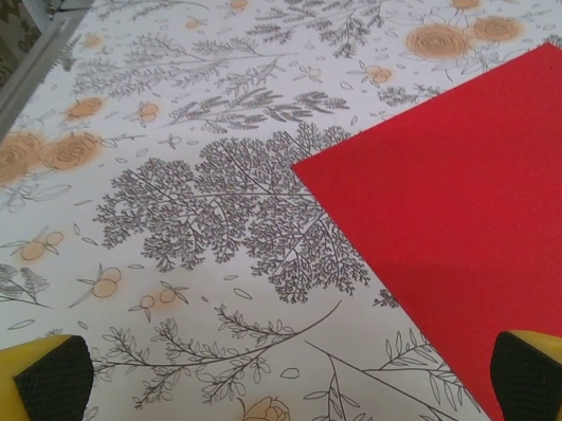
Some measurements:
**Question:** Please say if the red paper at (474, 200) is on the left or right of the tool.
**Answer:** Should be right.

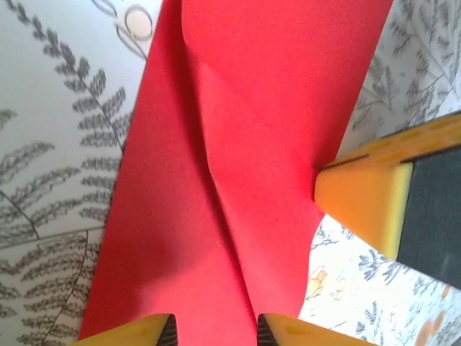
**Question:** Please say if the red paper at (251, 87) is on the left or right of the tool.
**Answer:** Should be right.

